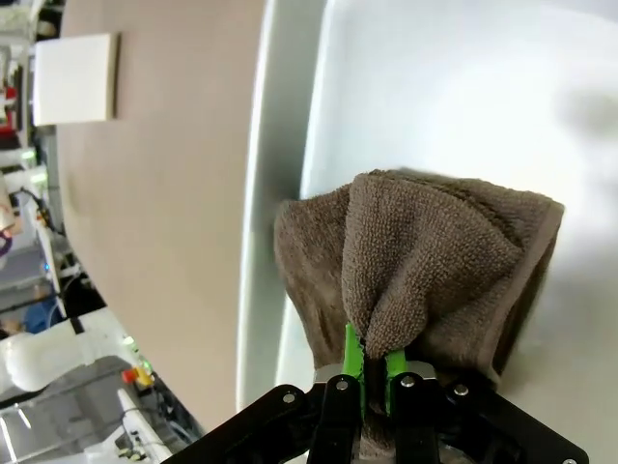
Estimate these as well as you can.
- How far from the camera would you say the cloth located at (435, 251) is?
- ~11.3 centimeters
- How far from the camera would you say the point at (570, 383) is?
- ~10.9 centimeters
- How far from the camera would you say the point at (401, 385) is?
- ~9.6 centimeters
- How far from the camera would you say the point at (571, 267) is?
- ~10.4 centimeters
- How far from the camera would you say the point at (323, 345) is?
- ~15.7 centimeters
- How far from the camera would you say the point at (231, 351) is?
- ~27.7 centimeters
